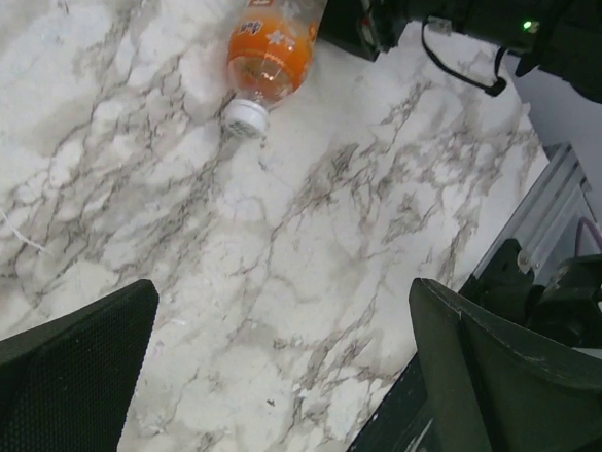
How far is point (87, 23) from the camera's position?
31.1 centimetres

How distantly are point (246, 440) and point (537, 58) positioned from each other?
34.8cm

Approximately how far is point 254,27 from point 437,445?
43.2cm

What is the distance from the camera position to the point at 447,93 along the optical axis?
1.709ft

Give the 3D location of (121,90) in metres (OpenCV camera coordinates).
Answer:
(-0.128, -0.097, 0.319)

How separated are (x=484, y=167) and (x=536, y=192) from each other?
11.8cm

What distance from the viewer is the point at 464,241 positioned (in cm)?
51.6

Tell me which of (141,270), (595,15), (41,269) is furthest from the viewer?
(141,270)

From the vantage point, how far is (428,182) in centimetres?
49.0

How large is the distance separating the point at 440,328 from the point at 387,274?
0.329 metres

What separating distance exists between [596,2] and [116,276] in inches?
13.39

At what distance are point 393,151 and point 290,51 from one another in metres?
0.183

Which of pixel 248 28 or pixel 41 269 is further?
pixel 248 28

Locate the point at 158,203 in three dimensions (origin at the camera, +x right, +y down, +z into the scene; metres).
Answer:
(-0.104, -0.017, 0.327)

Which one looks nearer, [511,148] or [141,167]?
[141,167]

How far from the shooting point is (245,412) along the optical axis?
13.77 inches

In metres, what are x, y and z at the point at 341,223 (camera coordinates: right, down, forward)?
(0.037, -0.002, 0.418)

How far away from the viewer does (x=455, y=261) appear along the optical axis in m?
0.504

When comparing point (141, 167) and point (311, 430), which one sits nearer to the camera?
point (141, 167)

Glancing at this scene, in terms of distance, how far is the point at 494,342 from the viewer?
0.295ft

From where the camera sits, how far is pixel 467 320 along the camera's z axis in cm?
10.3

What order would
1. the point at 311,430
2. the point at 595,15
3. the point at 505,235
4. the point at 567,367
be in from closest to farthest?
the point at 567,367 → the point at 595,15 → the point at 311,430 → the point at 505,235

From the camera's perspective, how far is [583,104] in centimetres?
61.0
